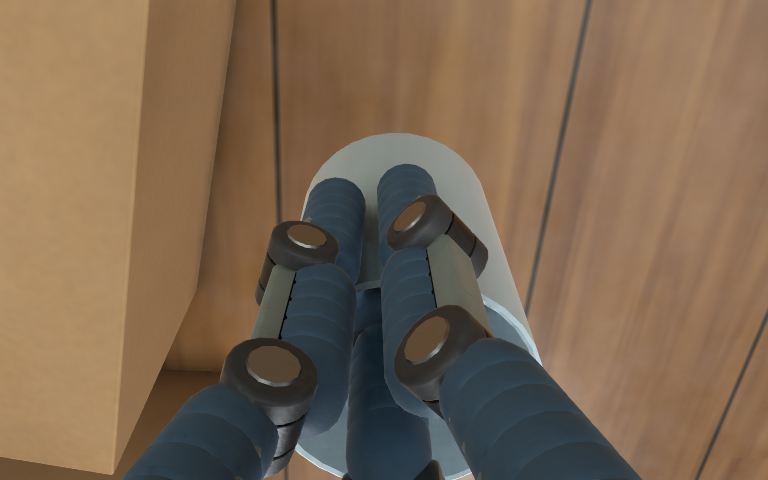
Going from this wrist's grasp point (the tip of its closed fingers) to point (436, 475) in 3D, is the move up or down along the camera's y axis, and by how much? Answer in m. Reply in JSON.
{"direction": "down", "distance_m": 0.043}

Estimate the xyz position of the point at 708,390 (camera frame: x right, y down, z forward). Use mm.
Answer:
(346, 161, 677)

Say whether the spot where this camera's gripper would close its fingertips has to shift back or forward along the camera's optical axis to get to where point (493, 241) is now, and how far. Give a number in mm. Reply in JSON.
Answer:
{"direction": "forward", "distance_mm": 20}

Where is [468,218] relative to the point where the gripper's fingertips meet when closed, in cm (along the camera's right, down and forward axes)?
(2.7, -0.4, 1.9)

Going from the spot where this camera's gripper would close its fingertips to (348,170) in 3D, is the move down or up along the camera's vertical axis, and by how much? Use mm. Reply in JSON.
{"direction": "up", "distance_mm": 21}

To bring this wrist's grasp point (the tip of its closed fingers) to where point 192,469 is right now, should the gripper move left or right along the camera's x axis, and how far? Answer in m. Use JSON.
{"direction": "left", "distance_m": 0.022}

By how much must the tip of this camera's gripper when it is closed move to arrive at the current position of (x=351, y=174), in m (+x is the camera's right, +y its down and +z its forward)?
(-0.008, -0.019, 0.040)

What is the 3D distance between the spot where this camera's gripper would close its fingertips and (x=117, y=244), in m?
0.215

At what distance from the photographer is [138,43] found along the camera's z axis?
0.926 feet

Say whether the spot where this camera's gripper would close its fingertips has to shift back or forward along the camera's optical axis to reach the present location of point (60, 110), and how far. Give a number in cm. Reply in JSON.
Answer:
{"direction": "forward", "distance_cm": 13.0}

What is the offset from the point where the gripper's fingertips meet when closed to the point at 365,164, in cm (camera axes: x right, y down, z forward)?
(-0.4, -2.3, 4.3)

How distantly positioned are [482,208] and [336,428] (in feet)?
0.271

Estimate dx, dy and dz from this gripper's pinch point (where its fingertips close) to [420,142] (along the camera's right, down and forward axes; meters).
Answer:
(0.015, -0.032, 0.059)

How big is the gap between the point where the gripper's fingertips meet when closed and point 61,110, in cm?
20.6

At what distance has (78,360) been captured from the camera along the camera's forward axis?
1.213 ft

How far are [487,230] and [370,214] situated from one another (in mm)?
38

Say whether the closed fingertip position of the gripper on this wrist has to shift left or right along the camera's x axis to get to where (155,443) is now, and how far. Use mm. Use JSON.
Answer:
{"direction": "left", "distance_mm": 29}

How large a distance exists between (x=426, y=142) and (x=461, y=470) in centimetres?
11.1

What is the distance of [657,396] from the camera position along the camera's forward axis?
0.681 meters

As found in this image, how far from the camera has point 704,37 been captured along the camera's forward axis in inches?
19.59
